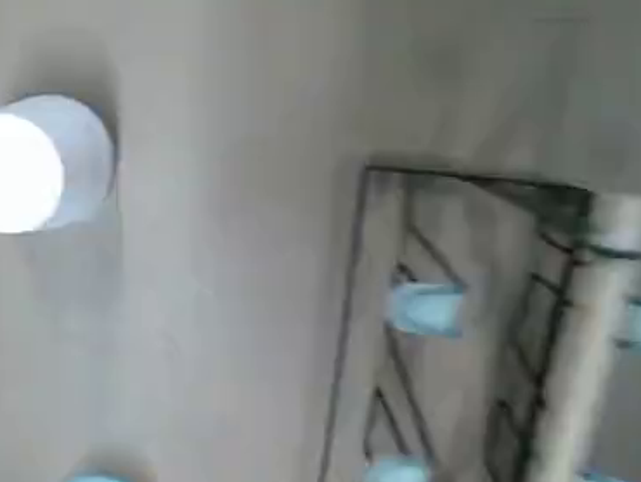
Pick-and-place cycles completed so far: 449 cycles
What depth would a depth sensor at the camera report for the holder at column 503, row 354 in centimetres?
44.0 centimeters
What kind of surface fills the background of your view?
A plain greyish-beige surface
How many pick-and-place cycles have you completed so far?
I have completed 449 cycles so far.
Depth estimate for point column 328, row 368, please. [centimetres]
43.4 centimeters
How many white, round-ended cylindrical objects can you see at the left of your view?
Just one
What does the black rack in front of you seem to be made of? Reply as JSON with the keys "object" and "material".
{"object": "black rack", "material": "metal wire"}
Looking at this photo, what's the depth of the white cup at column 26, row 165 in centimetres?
31.6 centimeters
